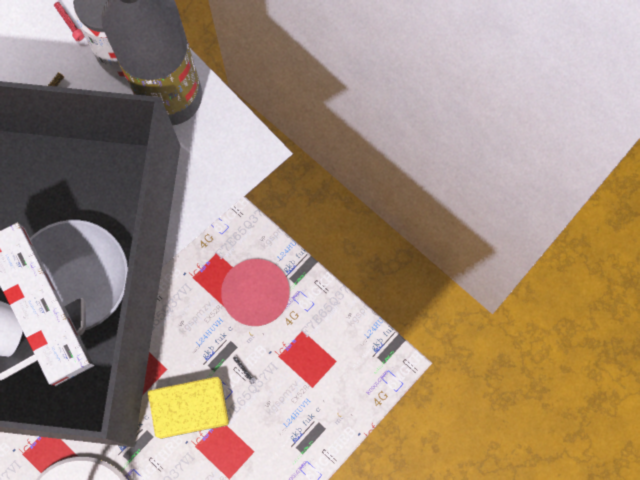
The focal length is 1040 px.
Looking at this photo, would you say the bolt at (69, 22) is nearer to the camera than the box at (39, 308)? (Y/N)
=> N
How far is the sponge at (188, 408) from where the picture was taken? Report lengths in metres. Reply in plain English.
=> 1.28m or so.
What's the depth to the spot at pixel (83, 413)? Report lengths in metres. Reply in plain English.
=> Roughly 1.31m.
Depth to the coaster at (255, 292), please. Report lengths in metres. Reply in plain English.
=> That's 1.34m.
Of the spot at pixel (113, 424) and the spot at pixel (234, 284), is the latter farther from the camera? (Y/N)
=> Y
